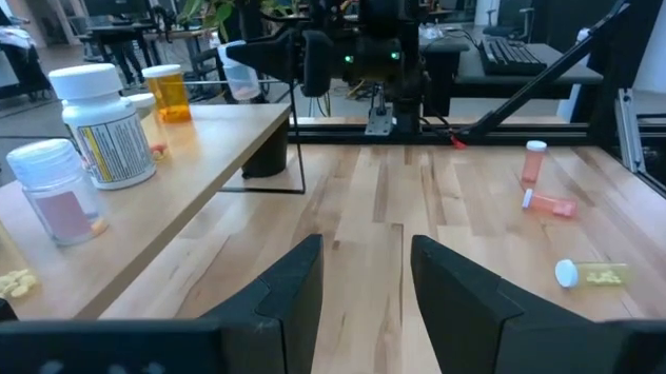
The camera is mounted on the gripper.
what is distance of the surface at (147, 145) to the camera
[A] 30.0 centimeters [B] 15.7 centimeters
A
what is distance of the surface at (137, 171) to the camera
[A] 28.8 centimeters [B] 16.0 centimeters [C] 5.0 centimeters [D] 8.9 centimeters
A
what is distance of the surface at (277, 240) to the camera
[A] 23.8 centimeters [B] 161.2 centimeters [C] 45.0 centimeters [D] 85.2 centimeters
C
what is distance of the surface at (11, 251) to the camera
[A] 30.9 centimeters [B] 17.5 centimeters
B
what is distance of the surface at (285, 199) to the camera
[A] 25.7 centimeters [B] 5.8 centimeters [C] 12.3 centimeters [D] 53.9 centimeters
D
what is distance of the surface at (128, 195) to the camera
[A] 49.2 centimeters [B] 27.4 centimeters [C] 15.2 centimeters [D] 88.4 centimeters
B
